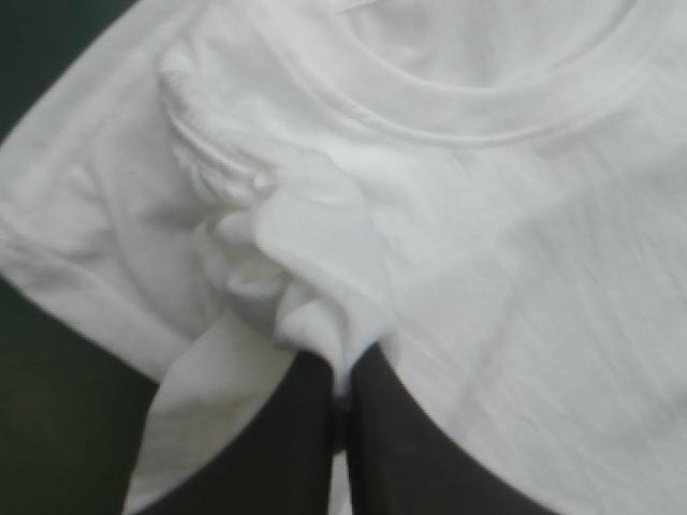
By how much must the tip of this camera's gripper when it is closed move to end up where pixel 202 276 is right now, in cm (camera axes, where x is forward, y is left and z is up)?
(7.0, 5.0, 1.5)

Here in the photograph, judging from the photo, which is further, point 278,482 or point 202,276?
point 202,276

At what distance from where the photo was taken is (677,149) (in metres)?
0.21

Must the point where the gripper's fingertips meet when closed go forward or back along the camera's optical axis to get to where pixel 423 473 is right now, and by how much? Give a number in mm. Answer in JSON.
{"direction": "back", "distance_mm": 53}

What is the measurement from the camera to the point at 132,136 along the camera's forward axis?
18.4 centimetres

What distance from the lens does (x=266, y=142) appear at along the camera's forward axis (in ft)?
0.56

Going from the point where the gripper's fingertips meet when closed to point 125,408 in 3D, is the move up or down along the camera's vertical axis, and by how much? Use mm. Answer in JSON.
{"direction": "down", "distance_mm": 32}

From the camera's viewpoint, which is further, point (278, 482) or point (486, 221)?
point (486, 221)

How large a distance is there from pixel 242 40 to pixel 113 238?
82 mm

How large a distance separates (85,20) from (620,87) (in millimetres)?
198

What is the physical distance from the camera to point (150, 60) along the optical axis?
0.601 feet

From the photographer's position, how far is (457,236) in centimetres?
20.2

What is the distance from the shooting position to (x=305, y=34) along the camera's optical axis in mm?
187

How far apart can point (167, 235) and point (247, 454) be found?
0.13 meters

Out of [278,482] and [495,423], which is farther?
[495,423]

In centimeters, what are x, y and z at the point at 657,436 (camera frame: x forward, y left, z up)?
(22.3, -13.3, -8.6)

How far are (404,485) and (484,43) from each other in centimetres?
17.6

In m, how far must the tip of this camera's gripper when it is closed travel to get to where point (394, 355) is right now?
0.08

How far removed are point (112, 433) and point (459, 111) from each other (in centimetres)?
17.2

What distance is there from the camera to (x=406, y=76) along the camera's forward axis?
0.642 ft

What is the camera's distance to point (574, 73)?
20.6 cm

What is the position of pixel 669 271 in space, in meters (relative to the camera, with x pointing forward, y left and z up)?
(0.219, -0.135, -0.017)

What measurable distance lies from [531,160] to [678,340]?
3.91 inches

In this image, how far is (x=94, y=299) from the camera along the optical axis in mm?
186

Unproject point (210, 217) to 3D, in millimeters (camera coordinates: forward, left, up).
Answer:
(181, 44, 5)
